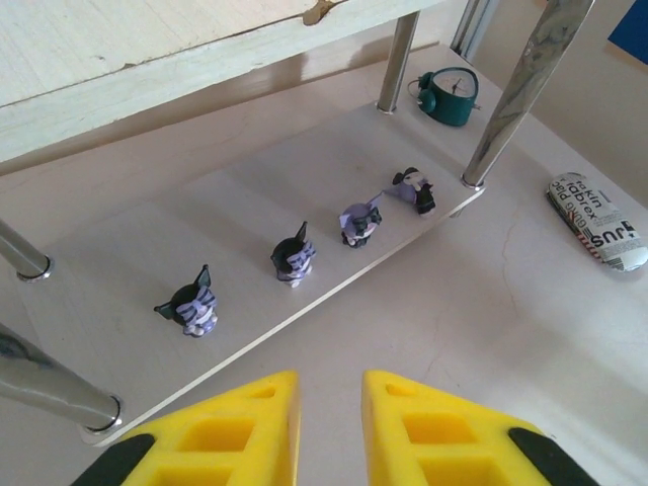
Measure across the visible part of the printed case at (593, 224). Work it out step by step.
Actual span ~ 6.5 cm
Edge pixels: (578, 238), (615, 206)
Apparent span = sqrt((615 - 578)**2 + (238 - 206)**2) = 49 px
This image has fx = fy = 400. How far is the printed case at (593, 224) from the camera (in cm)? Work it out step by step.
Distance from the camera = focal length * actual span / apparent span = 400 * 6.5 / 49 = 53.1 cm
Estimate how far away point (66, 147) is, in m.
0.531
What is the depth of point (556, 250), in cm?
53.9
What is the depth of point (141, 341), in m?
0.349
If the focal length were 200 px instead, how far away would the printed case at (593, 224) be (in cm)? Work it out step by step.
Distance from the camera = focal length * actual span / apparent span = 200 * 6.5 / 49 = 26.5 cm
